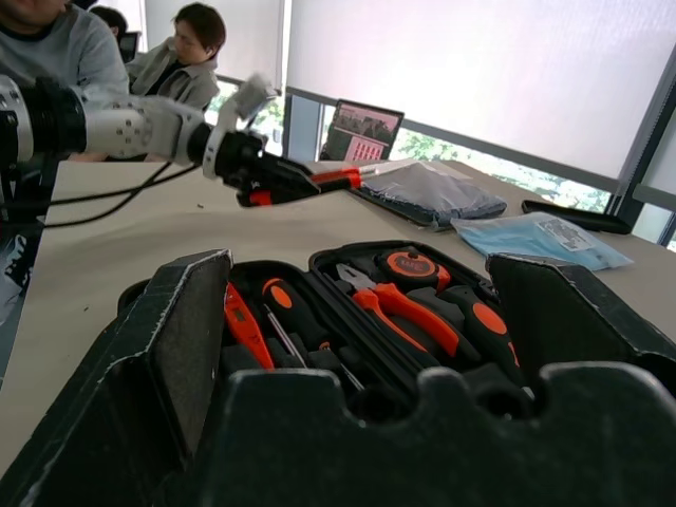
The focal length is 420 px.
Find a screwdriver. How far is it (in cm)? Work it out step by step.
Location: (243, 326)
Edges: (232, 335), (257, 323)
Span in the image = √((257 - 232)² + (335 - 323)²) = 28 px
True span ≈ 1.9 cm
Distance from the camera = focal length · true span / span in the image = 420 · 1.9 / 28 = 28.5 cm
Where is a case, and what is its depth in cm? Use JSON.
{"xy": [167, 417], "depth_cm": 6.2}
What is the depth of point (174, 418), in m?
0.063
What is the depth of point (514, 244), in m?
0.537
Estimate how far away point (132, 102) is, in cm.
37.3
